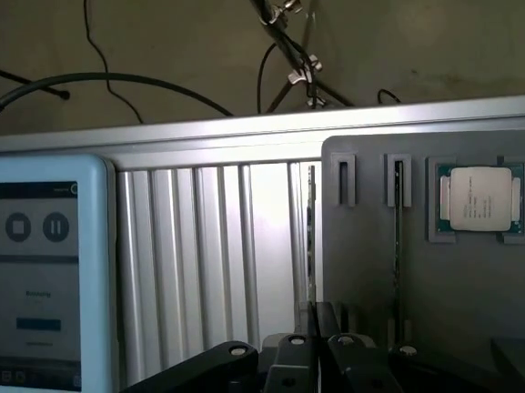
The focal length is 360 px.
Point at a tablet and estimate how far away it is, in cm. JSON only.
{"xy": [45, 275], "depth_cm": 28.5}
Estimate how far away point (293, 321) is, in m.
0.281
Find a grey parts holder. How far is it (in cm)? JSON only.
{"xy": [449, 275], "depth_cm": 25.4}
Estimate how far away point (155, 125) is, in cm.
29.8
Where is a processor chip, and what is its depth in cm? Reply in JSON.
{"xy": [479, 196], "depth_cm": 23.7}
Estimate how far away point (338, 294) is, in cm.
26.6
